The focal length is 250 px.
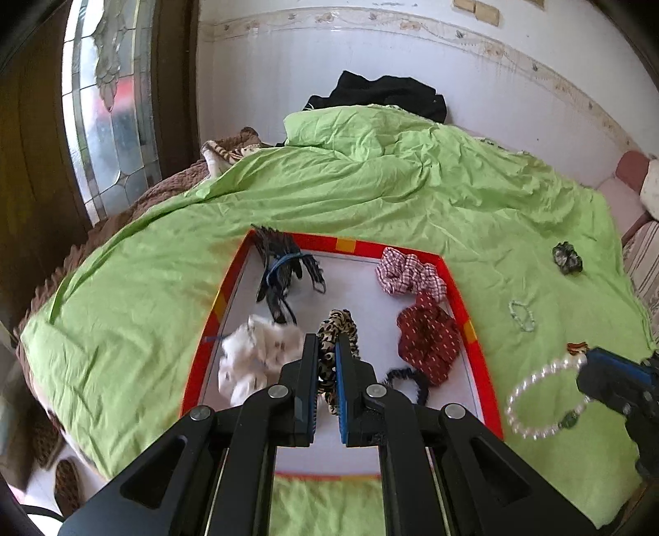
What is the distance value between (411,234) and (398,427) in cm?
39.0

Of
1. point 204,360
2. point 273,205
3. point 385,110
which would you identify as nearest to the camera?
point 204,360

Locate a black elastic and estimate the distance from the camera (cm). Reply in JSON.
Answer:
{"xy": [407, 381], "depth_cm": 20.8}

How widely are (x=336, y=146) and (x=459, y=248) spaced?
391 millimetres

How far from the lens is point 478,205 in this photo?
1.698 feet

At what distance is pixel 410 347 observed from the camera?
8.30 inches

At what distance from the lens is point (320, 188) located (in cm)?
46.6

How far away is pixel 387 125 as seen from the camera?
543 millimetres

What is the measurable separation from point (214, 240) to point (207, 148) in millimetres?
382

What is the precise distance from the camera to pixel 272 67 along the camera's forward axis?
27.55 inches

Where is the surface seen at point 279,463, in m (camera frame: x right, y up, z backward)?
(-0.036, -0.139, -0.147)

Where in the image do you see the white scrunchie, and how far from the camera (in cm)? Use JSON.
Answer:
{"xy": [255, 358], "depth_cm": 16.5}

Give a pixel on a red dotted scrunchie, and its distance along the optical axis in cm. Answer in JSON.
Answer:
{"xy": [428, 342], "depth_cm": 21.6}

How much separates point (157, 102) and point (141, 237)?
29.04 inches

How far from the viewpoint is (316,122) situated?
0.57 metres

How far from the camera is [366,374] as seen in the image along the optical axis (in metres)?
0.09

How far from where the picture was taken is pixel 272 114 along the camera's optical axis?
0.84 m

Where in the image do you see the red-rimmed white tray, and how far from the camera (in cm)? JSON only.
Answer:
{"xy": [370, 292], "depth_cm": 28.8}

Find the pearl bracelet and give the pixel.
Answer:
[540, 396]

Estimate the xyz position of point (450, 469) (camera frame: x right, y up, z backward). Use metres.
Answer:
(0.033, -0.052, -0.047)

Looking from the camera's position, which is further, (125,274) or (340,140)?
(340,140)

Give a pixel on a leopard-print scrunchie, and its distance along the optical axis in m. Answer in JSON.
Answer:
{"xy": [338, 330], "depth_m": 0.121}

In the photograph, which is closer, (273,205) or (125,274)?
(125,274)
